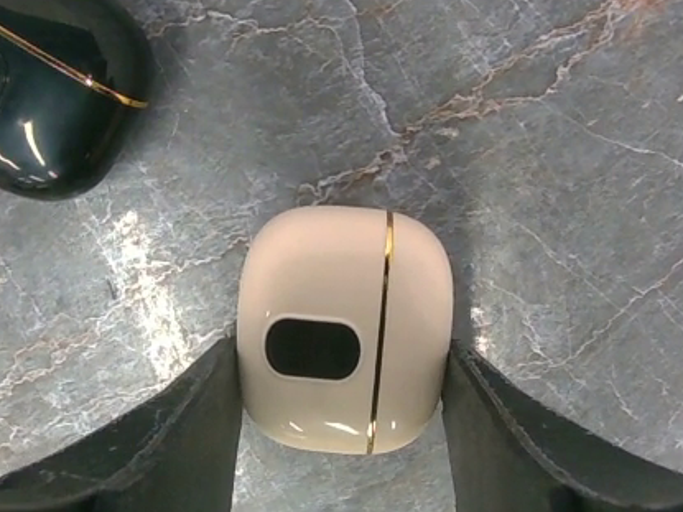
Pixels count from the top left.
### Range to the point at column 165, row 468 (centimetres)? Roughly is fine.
8

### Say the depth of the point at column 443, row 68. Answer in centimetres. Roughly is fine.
14

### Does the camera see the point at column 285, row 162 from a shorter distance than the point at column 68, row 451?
No

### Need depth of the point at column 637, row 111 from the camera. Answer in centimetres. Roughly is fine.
14

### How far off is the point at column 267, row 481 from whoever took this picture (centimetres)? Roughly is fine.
16

